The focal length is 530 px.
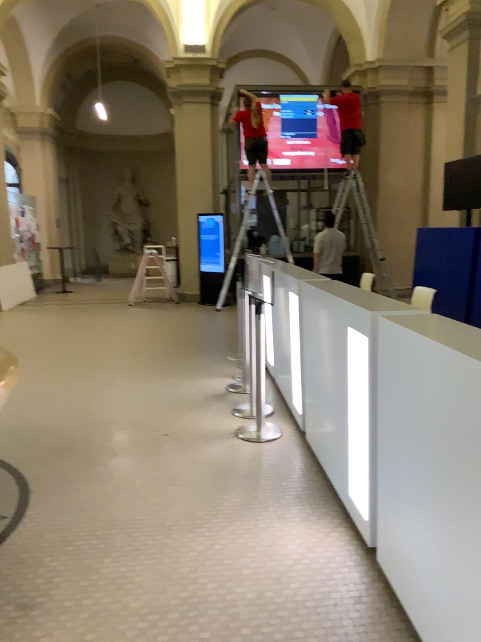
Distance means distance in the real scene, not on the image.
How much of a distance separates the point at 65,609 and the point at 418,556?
140 centimetres

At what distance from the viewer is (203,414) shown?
14.2 feet

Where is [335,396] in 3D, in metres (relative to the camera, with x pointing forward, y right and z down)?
(2.79, 0.49, 0.40)

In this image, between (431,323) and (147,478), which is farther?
(147,478)

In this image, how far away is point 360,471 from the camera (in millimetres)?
2439

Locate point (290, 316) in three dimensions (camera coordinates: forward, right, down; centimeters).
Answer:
(391, 36, -2)

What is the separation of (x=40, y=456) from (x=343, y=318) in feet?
7.46

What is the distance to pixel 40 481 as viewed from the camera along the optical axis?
319 cm

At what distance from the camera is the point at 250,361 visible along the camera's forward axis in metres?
4.27

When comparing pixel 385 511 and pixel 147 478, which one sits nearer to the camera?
pixel 385 511

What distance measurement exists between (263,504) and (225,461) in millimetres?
592

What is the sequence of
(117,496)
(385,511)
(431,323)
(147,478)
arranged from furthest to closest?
1. (147,478)
2. (117,496)
3. (385,511)
4. (431,323)

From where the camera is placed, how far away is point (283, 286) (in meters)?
4.07

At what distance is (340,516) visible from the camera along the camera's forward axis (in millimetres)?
2783

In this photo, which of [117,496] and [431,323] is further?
[117,496]

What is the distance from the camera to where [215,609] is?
213 centimetres

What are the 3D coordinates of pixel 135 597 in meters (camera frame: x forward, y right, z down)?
(2.21, -0.44, 1.15)

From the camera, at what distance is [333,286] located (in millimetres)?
2895

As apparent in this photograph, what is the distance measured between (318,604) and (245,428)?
6.27 feet

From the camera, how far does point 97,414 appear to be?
434 cm

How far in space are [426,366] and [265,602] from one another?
1227 millimetres

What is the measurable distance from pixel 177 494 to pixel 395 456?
4.92 feet

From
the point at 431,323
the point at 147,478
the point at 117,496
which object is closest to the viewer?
the point at 431,323
